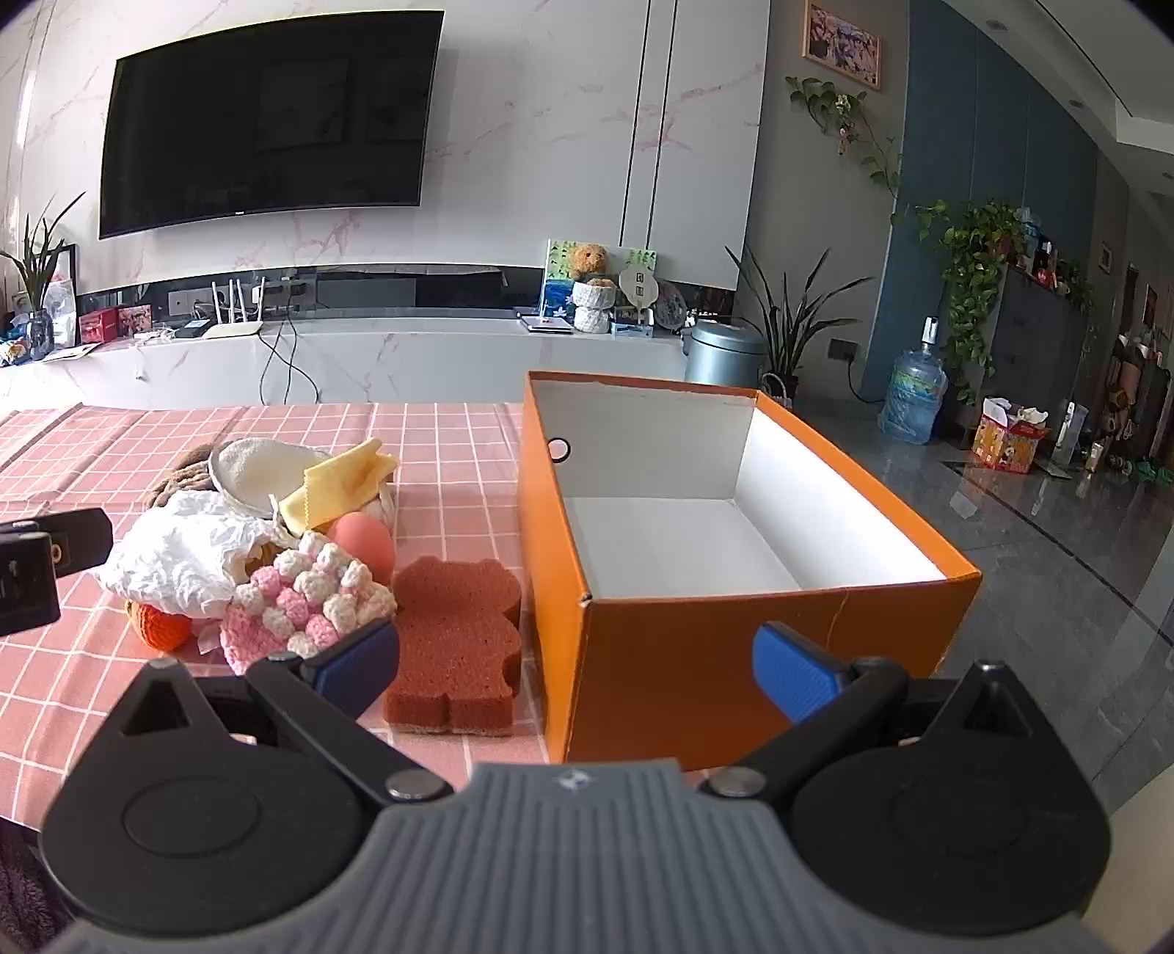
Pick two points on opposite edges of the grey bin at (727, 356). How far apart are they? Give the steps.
Real size: about 24.8 cm
Edges: (683, 349), (763, 358)
Size in the image = sqrt((763 - 683)^2 + (358 - 349)^2) = 81 px
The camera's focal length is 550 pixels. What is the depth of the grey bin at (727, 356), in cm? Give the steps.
Depth = focal length * real size / size in the image = 550 * 24.8 / 81 = 168.4 cm
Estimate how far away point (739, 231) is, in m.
1.83
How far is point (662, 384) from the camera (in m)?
0.46
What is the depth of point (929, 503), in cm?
159.8
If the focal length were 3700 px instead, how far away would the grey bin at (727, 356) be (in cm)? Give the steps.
Depth = focal length * real size / size in the image = 3700 * 24.8 / 81 = 1132.8 cm
